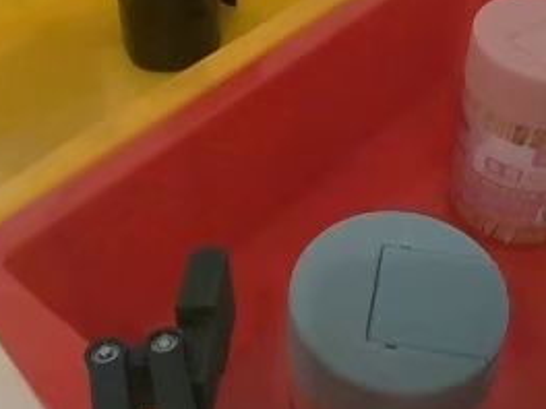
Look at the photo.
I need to know: is the spot at pixel (340,267) over 5 inches from the camera? Return JSON.
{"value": true}
Compared with the spot at pixel (373,145), is the spot at pixel (131,143) closer to the camera? Return JSON.
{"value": true}
How much further from the lens than the spot at pixel (340,391) is the spot at pixel (139,79)? (in inches) Return JSON.
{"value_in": 7.6}
The spot at pixel (325,383) — depth? (in inches) Return JSON.
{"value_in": 7.0}
From this vantage point, how far off is the spot at pixel (63,325)? (in inches) Return JSON.
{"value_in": 7.8}
What is the direct line distance between the spot at pixel (340,391) and the spot at pixel (139,79)? (in inches) Return JSON.
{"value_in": 8.9}
Tell me how far it is between the spot at pixel (63,325) and the spot at pixel (340,267). (in inches) Return JSON.
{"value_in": 2.6}
